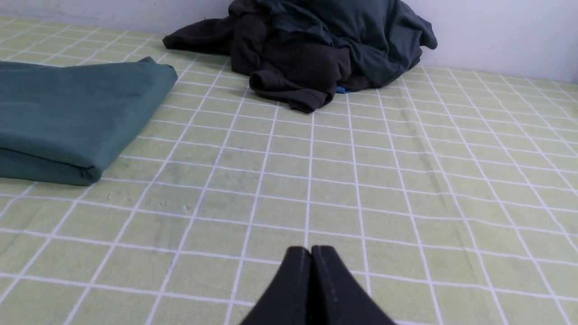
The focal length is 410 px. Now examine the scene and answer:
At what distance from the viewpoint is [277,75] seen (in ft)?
1.79

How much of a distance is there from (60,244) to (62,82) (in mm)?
216

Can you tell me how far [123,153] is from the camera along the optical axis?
41.7 centimetres

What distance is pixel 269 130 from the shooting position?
0.48 meters

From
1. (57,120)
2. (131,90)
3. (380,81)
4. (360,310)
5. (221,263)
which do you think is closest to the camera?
(360,310)

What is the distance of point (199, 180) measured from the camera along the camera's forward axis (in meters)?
0.39

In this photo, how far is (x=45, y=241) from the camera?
1.030 ft

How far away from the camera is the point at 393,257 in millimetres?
335

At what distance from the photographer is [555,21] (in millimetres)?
665

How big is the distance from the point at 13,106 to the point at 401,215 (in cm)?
39.1

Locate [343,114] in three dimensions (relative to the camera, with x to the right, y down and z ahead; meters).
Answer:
(0.060, -0.073, 0.539)

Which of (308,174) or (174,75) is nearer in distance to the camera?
(308,174)

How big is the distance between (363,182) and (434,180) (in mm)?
78

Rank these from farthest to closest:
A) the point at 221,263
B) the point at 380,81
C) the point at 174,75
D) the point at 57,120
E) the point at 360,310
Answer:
1. the point at 380,81
2. the point at 174,75
3. the point at 57,120
4. the point at 221,263
5. the point at 360,310

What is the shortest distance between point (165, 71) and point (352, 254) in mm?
334

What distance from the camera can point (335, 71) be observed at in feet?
1.77

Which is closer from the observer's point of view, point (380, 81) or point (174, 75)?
point (174, 75)

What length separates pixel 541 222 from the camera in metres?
0.39

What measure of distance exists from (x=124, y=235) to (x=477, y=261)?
0.29 meters

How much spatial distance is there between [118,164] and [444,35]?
0.56 m

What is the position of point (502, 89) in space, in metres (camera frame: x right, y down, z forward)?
(0.330, -0.130, 0.664)

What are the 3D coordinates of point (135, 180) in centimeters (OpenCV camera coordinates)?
(-15.2, 1.0, 38.4)

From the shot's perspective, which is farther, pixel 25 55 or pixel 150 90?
pixel 25 55
